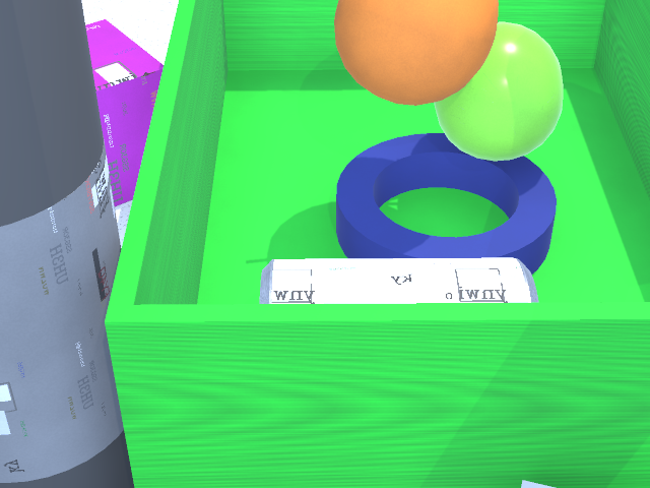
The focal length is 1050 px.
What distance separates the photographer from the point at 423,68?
1.561 ft

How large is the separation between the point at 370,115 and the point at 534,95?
151mm

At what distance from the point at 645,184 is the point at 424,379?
291 mm

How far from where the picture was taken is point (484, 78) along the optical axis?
52.2cm

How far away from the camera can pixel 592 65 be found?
0.697 metres

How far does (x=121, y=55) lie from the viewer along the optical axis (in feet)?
1.849

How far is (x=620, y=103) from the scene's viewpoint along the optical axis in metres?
0.638

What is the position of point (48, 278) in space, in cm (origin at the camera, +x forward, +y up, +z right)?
(33.5, -1.1, -8.9)

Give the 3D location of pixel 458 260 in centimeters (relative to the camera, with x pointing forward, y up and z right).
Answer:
(43.0, -0.7, 5.5)

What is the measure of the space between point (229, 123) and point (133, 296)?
316mm

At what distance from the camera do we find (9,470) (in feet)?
1.242

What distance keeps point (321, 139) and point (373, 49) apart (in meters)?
0.158

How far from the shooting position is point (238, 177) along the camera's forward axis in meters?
0.600

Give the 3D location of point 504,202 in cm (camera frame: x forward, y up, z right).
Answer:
(57.1, 2.2, 9.8)

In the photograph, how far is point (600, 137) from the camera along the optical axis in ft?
2.072

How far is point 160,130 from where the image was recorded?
16.61 inches
